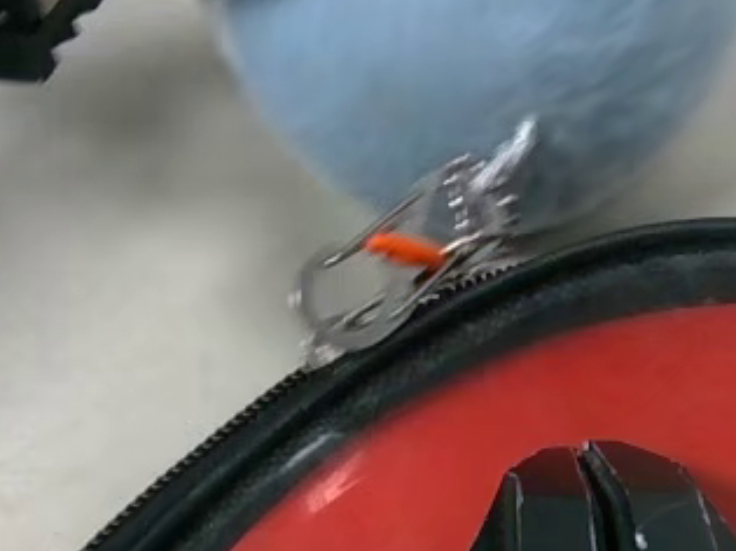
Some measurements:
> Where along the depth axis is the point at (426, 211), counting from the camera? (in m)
0.126 m
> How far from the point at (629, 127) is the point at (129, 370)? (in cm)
9.7 cm
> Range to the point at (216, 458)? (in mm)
116 mm
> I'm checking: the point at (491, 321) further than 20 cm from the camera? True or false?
false
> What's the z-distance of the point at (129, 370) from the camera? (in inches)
6.7 in
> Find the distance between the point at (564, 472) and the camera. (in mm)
85 mm
